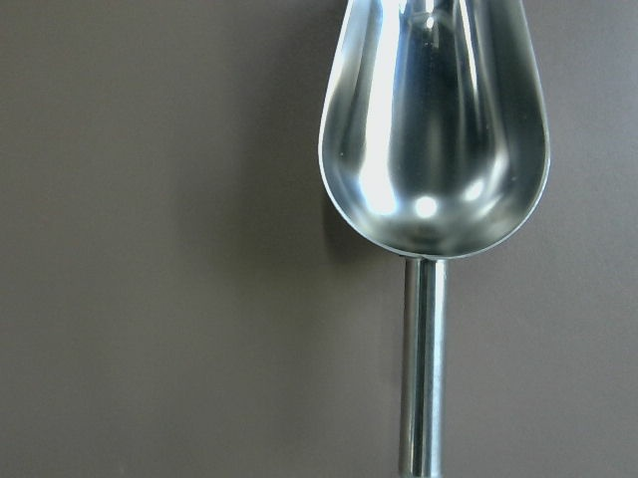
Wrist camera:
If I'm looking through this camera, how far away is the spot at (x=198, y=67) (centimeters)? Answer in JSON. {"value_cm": 23.2}
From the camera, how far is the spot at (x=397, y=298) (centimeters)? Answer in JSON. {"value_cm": 23.7}
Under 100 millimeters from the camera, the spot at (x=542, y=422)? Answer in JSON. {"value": false}
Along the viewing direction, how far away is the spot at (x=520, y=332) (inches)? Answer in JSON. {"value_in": 9.2}
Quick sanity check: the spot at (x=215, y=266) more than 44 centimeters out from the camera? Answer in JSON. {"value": false}
